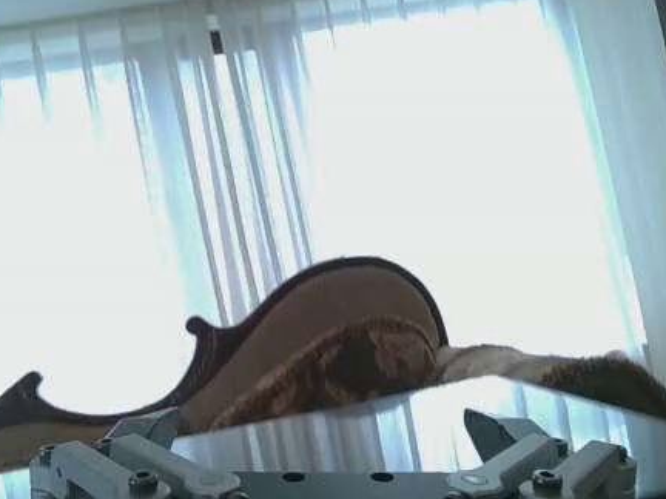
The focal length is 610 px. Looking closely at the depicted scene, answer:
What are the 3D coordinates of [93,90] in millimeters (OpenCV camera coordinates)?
(-1033, -689, 2570)

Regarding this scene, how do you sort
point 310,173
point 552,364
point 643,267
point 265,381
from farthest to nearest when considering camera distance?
point 310,173 → point 643,267 → point 265,381 → point 552,364

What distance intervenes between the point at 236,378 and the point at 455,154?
149.2cm

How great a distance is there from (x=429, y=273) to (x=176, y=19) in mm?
1584

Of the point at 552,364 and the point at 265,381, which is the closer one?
the point at 552,364

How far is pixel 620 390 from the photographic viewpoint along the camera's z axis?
117.4cm

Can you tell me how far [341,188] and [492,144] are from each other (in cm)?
72.7

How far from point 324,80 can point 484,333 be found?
1.322 m

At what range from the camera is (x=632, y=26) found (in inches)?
81.21

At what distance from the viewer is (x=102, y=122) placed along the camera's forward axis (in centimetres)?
256.5

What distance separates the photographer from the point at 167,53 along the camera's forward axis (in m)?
2.647

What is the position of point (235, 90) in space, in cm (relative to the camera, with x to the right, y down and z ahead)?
(-43.5, -70.5, 268.4)

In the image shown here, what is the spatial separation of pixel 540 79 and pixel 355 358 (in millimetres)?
1837

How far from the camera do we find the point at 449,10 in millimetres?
2867

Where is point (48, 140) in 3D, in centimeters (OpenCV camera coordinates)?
(-121.5, -46.6, 252.3)

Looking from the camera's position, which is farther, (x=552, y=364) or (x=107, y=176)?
(x=107, y=176)

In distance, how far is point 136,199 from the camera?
2545 millimetres

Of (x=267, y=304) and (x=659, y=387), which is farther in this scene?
(x=267, y=304)

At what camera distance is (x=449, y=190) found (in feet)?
9.035

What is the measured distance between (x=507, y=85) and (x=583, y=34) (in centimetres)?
54.7

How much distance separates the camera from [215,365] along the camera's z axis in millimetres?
1930

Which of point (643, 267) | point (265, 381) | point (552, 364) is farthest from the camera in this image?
point (643, 267)

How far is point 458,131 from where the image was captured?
9.176 ft
